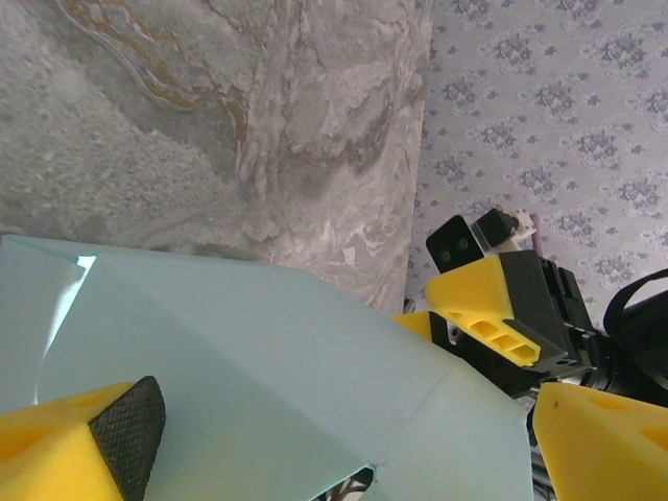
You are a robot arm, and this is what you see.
Find the depth of the spot at (32,77). Give it in centimetres. Roughly is fine. Reply in plain English.
Answer: About 14 cm.
Distance of the spot at (66,293) from camera < 7 cm? (yes/no)
Answer: no
Estimate the distance from the camera to the spot at (492,220). Give it in centimetres. Roughly is fine. Reply in plain English.
Answer: Around 28 cm.
